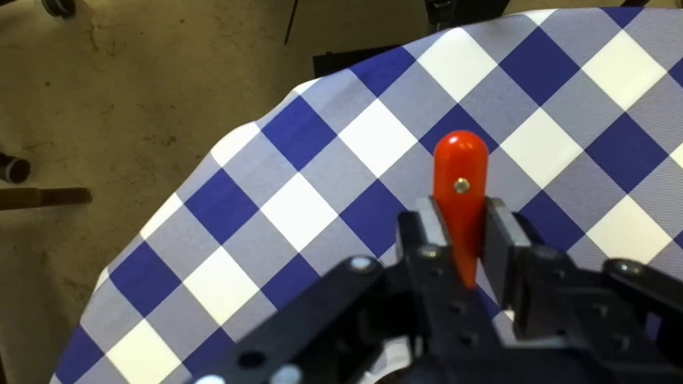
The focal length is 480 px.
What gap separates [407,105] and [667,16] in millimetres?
198

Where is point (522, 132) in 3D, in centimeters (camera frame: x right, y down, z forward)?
(13.3, -4.4, 34.3)

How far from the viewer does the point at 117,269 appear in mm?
384

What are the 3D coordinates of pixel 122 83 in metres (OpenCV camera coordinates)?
(-0.538, -0.268, 1.204)

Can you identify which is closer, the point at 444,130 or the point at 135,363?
the point at 444,130

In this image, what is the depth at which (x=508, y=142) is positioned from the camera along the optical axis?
344mm

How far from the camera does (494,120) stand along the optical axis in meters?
0.346

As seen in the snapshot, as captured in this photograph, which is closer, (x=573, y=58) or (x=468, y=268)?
(x=468, y=268)

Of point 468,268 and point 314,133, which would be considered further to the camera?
point 314,133

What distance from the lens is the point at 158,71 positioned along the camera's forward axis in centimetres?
119.3

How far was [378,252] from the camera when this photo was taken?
1.170 ft

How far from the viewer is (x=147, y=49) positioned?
119.6 cm

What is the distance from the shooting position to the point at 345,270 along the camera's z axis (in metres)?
0.117

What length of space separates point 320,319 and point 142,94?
1230 millimetres

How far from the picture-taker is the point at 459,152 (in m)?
0.157

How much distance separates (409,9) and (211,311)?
3.116 feet

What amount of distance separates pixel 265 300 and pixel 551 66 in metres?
0.276

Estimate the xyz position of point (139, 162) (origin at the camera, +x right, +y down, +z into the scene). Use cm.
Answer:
(-49.2, -7.3, 119.9)

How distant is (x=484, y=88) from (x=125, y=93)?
1.080m

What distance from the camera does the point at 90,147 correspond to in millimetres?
1216

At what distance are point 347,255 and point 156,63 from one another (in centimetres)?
101.9

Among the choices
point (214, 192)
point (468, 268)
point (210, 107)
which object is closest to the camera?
point (468, 268)

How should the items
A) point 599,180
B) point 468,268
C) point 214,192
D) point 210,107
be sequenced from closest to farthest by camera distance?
1. point 468,268
2. point 599,180
3. point 214,192
4. point 210,107
